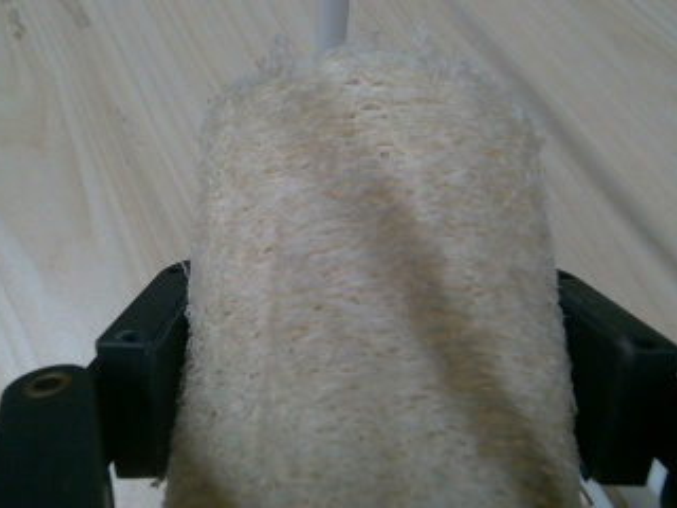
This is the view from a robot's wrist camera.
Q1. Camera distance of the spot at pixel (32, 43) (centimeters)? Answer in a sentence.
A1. Measured from the camera, the spot at pixel (32, 43) is 19.1 cm away.

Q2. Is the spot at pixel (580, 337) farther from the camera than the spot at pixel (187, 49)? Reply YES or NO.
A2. NO

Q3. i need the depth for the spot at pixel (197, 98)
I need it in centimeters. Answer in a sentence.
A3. Relative to the camera, the spot at pixel (197, 98) sits at a depth of 18.5 cm.

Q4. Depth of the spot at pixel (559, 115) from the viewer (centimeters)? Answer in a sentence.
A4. The depth of the spot at pixel (559, 115) is 19.4 cm.

